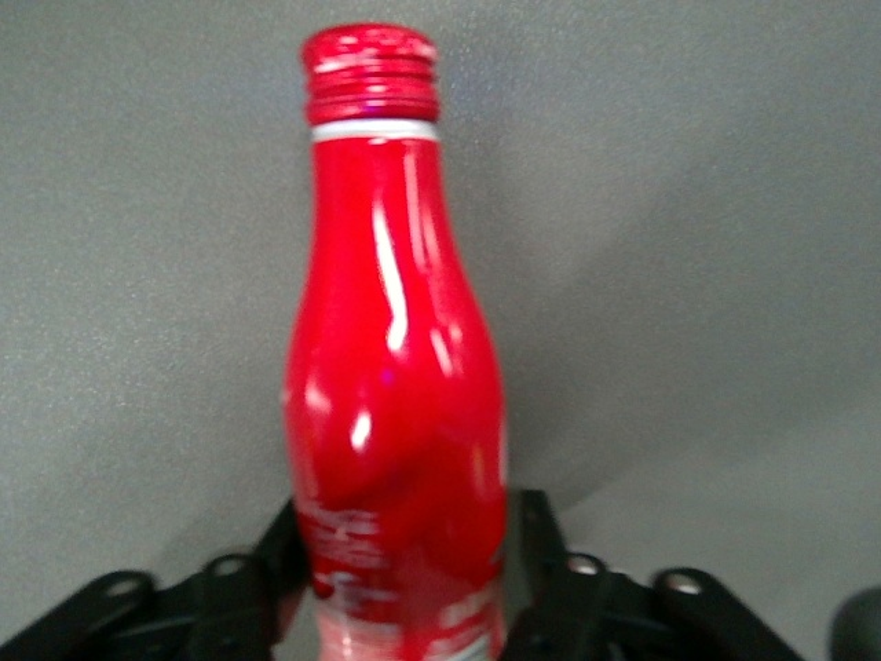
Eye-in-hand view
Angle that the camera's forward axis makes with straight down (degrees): 12
